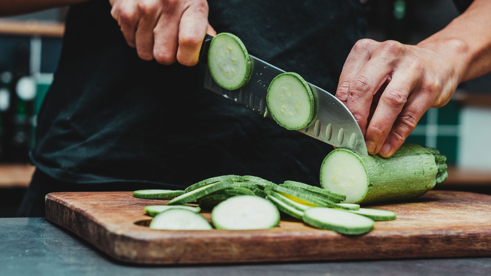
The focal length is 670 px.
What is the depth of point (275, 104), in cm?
64.0
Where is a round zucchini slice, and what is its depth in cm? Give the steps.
Pixel: (290, 101)
Edge pixels: (282, 74), (299, 128)
Size in the image = √((299 - 282)² + (128 - 74)²) = 57 px
Actual size ≈ 5.4 cm
Depth = focal length · actual size / size in the image = 670 · 5.4 / 57 = 63.5 cm
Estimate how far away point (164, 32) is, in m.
0.640
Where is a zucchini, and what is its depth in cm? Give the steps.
Pixel: (380, 174)
Edge pixels: (320, 177), (446, 171)
Size in the image = √((446 - 320)² + (177 - 171)²) = 126 px
Actual size ≈ 12.1 cm
Depth = focal length · actual size / size in the image = 670 · 12.1 / 126 = 64.3 cm
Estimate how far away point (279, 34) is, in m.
0.715
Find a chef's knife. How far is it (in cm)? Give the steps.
Pixel: (324, 114)
Edge pixels: (199, 56), (364, 140)
Size in the image = √((364 - 199)² + (140 - 56)²) = 185 px
Actual size ≈ 17.5 cm
Depth = focal length · actual size / size in the image = 670 · 17.5 / 185 = 63.4 cm
